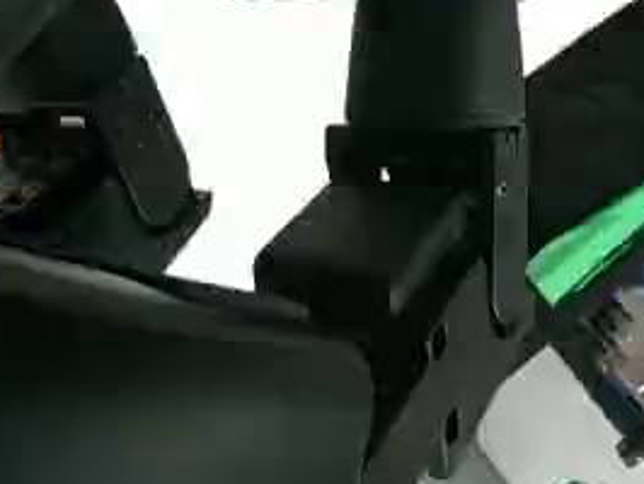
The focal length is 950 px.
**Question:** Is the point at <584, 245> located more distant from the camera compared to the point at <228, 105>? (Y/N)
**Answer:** Y.

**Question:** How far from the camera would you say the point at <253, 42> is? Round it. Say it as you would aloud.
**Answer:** Thirty-three centimetres.

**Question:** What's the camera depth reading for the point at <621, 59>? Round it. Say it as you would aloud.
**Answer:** Ninety-three centimetres.

